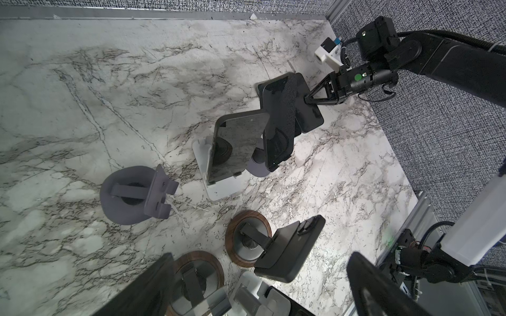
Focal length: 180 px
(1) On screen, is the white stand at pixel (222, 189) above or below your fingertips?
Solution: above
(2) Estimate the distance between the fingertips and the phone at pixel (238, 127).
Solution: 14.9 centimetres
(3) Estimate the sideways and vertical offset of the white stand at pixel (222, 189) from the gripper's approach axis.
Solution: 6.7 centimetres left and 10.3 centimetres down
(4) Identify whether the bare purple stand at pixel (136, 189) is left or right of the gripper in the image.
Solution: left
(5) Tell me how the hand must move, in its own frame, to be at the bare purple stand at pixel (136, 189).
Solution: 17.8 centimetres left, 6.0 centimetres down and 15.4 centimetres forward
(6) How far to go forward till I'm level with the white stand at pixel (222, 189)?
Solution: 21.4 centimetres
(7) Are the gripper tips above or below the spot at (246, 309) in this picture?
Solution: above
